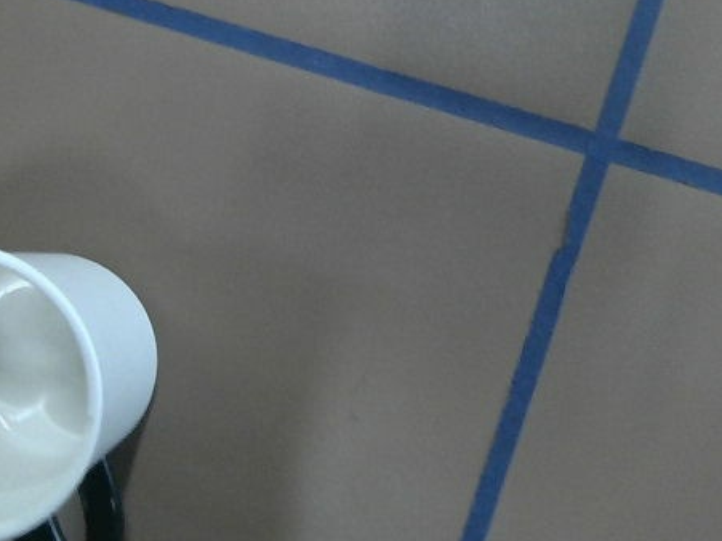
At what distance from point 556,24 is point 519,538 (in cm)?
21.5

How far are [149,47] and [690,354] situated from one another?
260 mm

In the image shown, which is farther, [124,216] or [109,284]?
[124,216]

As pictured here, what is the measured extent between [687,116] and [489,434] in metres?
0.154

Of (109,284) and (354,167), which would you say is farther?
(354,167)

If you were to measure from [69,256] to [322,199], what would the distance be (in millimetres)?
108

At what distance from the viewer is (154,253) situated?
31.3 cm

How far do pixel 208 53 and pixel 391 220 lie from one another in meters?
0.105

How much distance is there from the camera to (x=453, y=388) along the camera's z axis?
31.6cm

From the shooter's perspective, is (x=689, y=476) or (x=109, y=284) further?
(x=689, y=476)

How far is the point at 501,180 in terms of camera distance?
0.313m

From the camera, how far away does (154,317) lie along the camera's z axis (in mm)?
314

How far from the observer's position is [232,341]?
31.4 cm

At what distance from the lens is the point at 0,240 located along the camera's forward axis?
1.022 feet

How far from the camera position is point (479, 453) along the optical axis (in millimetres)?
317

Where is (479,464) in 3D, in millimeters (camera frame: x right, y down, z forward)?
(50, 82, 317)

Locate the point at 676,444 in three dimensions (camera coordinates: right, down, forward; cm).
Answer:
(13.0, 7.2, 31.7)

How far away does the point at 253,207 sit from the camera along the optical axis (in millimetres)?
312

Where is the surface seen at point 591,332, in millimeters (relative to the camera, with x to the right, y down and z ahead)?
(95, 26, 315)

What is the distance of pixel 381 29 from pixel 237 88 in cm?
6.5

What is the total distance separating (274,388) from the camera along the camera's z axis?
0.315 meters
